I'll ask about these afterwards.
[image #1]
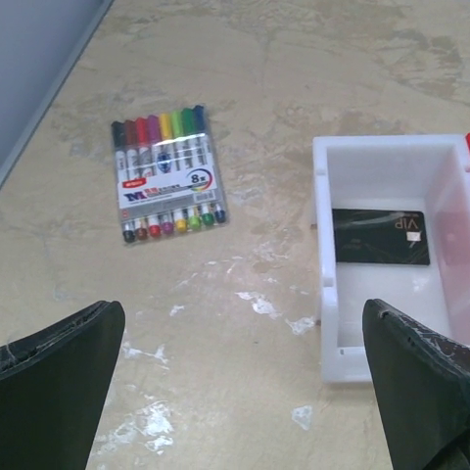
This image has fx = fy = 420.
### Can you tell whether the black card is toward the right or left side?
right

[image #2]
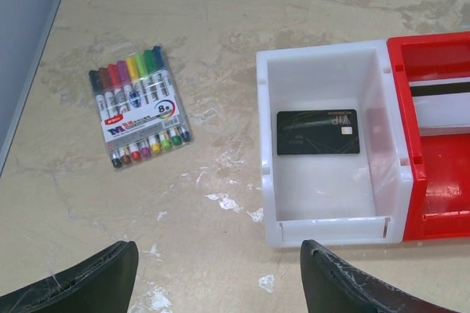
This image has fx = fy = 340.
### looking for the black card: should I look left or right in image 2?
right

